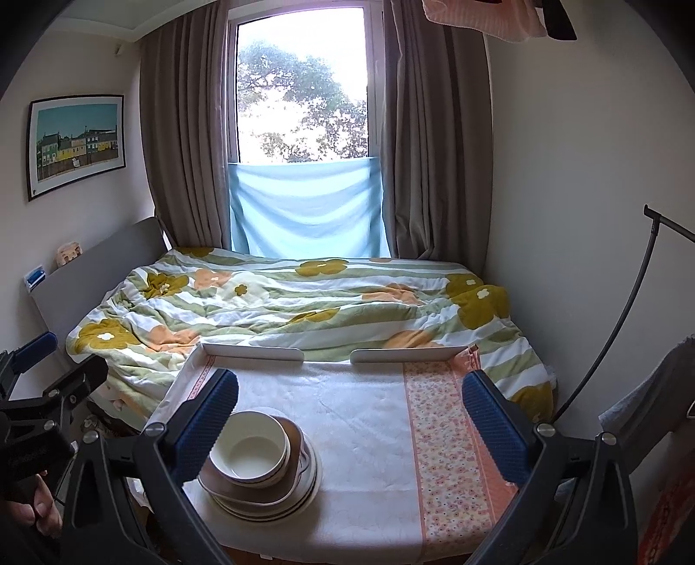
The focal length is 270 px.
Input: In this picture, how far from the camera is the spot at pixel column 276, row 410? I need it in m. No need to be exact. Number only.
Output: 0.5
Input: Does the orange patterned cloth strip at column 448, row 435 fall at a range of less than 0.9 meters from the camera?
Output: Yep
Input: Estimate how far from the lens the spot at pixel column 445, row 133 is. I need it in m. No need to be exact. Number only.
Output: 1.2
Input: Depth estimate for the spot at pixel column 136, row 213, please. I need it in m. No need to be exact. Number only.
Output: 1.3
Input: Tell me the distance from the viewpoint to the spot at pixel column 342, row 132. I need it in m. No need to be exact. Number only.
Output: 1.5
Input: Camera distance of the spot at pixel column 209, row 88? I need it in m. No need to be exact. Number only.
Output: 1.1
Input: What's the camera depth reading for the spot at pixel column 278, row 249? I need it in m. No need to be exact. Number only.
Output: 1.8
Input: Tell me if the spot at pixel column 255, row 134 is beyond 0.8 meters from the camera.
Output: Yep
